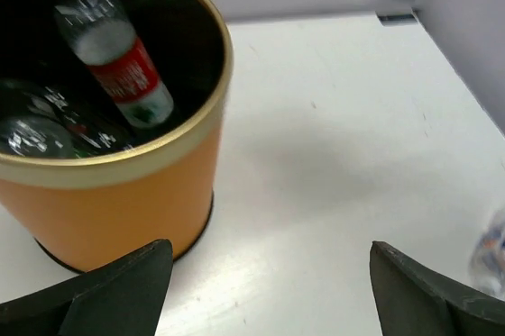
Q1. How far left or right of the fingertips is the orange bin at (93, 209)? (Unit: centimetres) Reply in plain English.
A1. The side-to-side move that centers the gripper on the orange bin is 13.1 cm left.

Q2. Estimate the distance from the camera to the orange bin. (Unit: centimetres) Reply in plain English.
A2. In this image, the depth of the orange bin is roughly 25.3 cm.

